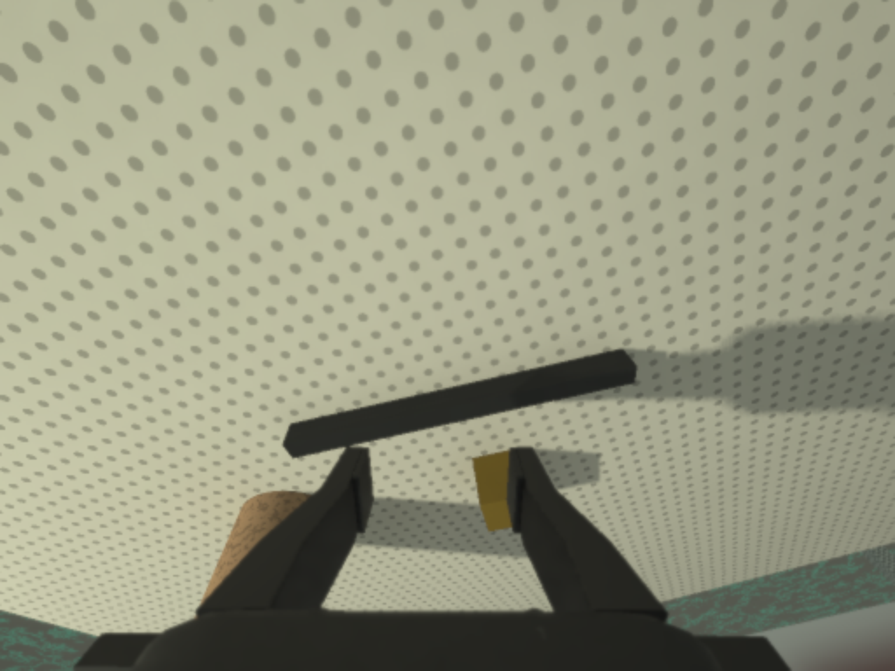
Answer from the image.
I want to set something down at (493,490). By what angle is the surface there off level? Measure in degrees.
90

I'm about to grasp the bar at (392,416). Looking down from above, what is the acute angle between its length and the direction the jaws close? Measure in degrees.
13

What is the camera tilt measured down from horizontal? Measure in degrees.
56

